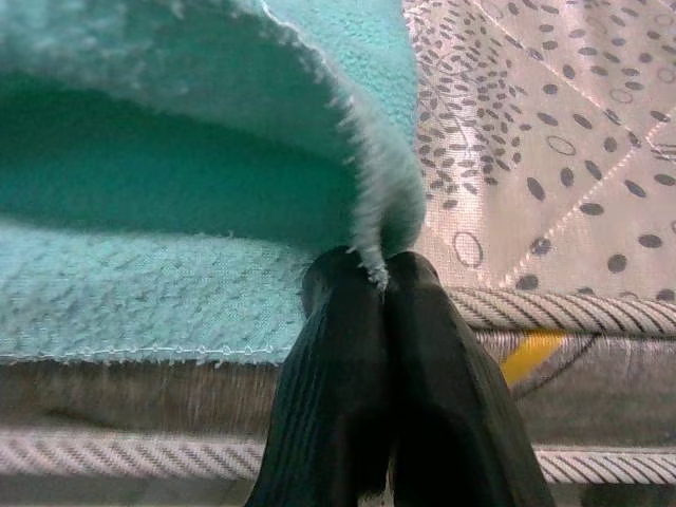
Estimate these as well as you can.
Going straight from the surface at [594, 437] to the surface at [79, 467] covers 159 mm.
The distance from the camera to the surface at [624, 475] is 154 mm.
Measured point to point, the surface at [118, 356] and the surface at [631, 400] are 145 mm apart.
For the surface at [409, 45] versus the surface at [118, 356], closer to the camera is the surface at [118, 356].
